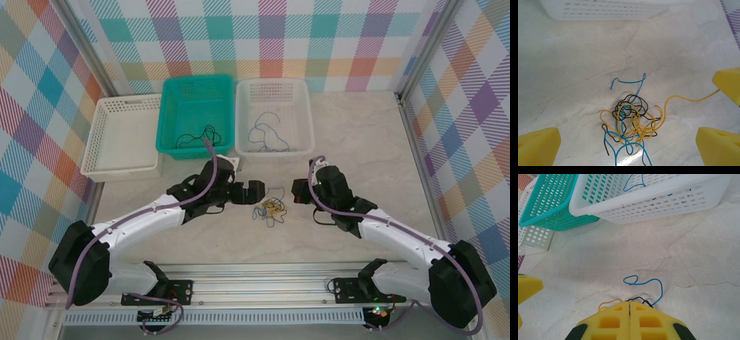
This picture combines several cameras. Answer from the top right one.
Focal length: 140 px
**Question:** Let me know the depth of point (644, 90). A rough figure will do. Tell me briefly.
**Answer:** Point (644, 90) appears at a camera distance of 26 centimeters.

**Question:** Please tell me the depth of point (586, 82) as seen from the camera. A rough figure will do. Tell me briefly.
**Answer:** The distance from the camera to point (586, 82) is 22 centimeters.

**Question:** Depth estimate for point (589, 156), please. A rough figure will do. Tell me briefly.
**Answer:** In camera coordinates, point (589, 156) has a depth of 19 centimeters.

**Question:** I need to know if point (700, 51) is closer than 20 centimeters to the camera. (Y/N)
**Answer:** N

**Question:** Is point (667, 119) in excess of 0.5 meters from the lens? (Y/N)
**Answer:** N

